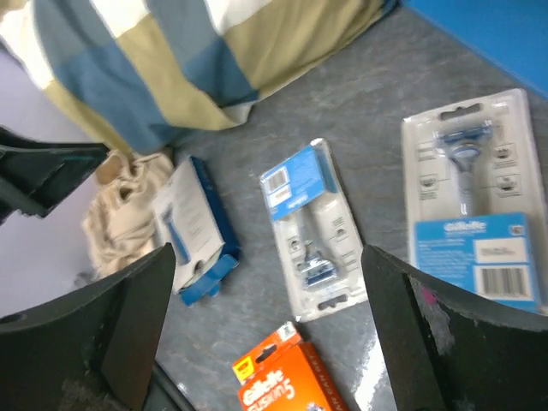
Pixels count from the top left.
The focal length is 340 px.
Query: How far should the hand move laterally to line up with the white-and-blue box near 482,254?
a) 16.4 cm right b) 16.4 cm left
Result: a
Query: How much space is there between your fingertips and the orange box near 282,376?
a) 11.1 cm b) 2.3 cm c) 24.4 cm d) 5.1 cm
Result: c
Query: How far does the camera sit from the white-and-blue box near 482,254?
a) 73.6 cm b) 43.4 cm c) 25.6 cm d) 15.1 cm
Result: c
